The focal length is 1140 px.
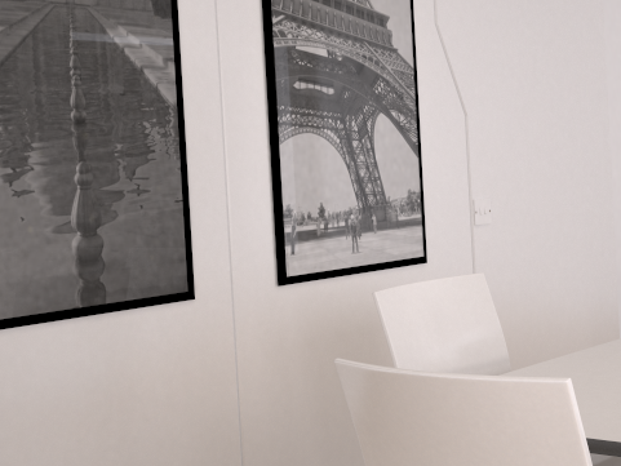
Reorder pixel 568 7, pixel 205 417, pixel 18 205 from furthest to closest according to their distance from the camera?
pixel 568 7 → pixel 205 417 → pixel 18 205

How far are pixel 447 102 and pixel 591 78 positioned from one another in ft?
3.73

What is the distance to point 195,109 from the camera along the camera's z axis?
363 centimetres

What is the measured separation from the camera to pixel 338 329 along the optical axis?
409 centimetres

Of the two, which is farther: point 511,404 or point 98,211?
point 98,211

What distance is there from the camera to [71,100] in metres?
3.30

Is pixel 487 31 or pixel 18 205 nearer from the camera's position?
pixel 18 205

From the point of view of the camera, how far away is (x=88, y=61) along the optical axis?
3.34 metres

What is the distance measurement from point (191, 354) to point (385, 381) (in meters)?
1.82

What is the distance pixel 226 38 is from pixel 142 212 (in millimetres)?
658

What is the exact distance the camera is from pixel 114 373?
3420 mm

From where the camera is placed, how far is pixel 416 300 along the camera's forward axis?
10.2 feet

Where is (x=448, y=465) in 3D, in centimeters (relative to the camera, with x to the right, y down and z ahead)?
(22, 38, 185)

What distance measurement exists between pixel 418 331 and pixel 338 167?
3.75 ft

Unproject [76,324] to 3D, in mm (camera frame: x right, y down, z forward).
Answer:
(-651, 256, 3331)

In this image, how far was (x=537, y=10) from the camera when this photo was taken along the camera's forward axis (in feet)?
16.4

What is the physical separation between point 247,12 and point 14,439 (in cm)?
152

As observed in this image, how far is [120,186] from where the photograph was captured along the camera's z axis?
3.42 metres

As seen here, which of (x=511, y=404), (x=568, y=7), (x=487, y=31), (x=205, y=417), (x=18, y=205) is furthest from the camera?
(x=568, y=7)

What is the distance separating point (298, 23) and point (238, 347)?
3.65 ft

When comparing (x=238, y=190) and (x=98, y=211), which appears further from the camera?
(x=238, y=190)

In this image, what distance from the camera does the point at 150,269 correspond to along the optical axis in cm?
349

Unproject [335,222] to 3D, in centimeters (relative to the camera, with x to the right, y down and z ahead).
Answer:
(9, -4, 405)
